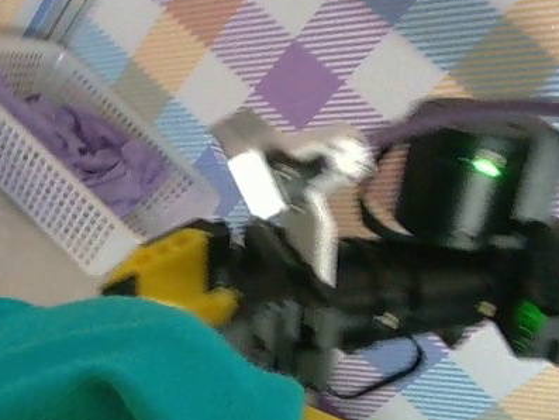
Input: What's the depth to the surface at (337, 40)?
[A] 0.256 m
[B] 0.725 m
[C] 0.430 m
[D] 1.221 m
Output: B
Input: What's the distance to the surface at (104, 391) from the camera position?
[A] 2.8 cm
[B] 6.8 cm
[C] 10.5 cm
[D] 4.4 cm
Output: B
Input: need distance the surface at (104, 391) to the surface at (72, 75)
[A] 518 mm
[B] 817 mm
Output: B
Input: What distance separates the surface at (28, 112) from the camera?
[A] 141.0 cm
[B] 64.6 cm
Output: B
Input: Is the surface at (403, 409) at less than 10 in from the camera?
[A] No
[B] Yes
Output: A
